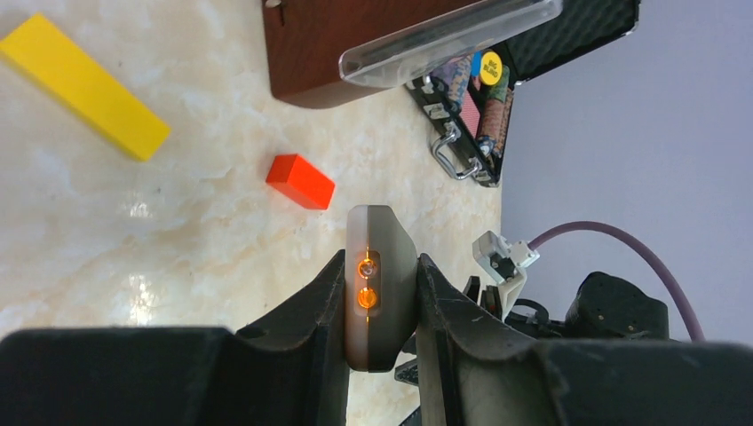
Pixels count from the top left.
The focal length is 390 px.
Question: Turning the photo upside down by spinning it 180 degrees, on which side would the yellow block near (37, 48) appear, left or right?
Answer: right

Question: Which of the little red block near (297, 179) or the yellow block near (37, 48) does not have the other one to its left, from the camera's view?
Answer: the yellow block

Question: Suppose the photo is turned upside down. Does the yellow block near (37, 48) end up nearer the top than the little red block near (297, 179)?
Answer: no

